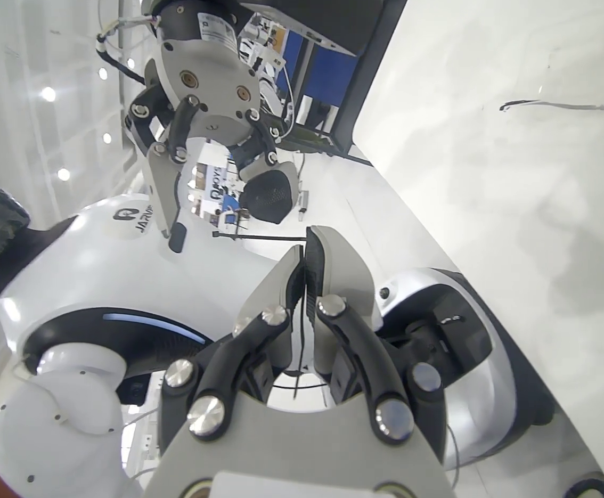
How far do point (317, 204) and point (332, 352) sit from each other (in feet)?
8.367

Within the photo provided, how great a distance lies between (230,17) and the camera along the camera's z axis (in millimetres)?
168

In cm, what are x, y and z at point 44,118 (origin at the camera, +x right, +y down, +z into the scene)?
(-355.9, -180.0, 316.1)

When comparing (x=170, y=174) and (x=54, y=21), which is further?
(x=54, y=21)

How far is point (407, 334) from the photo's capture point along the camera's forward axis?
2.891 feet

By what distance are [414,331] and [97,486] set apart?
0.868 m

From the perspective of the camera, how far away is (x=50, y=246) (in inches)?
12.87

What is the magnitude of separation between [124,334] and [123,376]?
0.224 feet

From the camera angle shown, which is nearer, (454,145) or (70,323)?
(70,323)

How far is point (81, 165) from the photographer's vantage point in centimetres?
406.4

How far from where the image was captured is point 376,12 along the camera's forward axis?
0.121m

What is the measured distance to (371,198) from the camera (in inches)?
68.44

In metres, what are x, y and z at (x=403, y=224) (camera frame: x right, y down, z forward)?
(0.569, -0.134, 1.400)

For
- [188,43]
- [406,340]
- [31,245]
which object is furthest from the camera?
[406,340]

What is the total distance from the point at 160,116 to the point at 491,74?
1.506 ft

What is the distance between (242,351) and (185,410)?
0.79 inches

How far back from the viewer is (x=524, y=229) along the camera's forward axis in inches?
11.52

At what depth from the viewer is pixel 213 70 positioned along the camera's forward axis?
0.161 m

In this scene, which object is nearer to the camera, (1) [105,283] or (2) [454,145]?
(1) [105,283]

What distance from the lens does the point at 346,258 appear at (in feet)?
0.331

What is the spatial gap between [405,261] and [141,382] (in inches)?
47.92

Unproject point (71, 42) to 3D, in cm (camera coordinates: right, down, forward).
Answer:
(-335.5, -298.9, 324.7)

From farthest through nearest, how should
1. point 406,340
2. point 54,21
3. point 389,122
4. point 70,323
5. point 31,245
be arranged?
point 54,21
point 406,340
point 389,122
point 31,245
point 70,323
